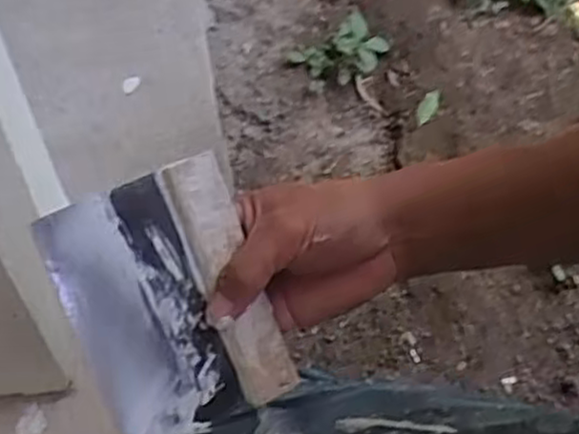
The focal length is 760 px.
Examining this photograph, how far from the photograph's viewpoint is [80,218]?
0.396 metres

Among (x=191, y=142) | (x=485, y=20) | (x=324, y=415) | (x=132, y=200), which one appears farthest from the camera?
(x=485, y=20)

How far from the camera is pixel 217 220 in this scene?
427mm

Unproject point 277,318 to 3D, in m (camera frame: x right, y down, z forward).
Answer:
(-0.008, 0.060, 0.446)

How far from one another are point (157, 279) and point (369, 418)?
0.212 m

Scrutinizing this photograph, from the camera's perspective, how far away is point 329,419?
0.555 metres

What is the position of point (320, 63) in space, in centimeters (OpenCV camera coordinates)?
(4.6, -25.8, 135.5)

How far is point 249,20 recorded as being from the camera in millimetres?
1433

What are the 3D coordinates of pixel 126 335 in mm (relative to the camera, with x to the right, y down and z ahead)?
(-91, 66, 407)

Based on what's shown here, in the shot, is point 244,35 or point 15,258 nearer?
point 15,258

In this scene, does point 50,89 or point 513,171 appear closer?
point 513,171

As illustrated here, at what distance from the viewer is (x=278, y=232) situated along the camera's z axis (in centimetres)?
41.5

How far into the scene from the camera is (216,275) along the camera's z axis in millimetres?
430

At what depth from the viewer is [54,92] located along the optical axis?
1.028m

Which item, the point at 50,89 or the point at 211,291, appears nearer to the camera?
the point at 211,291

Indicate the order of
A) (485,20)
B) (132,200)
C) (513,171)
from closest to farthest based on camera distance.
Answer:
(132,200), (513,171), (485,20)

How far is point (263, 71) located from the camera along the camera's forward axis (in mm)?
1375

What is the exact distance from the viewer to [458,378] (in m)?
1.031

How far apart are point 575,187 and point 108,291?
0.881 ft

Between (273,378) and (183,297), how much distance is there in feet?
0.242

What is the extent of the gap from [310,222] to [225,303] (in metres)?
0.064

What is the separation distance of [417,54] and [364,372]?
0.592 meters

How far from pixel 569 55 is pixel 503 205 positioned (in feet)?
3.169
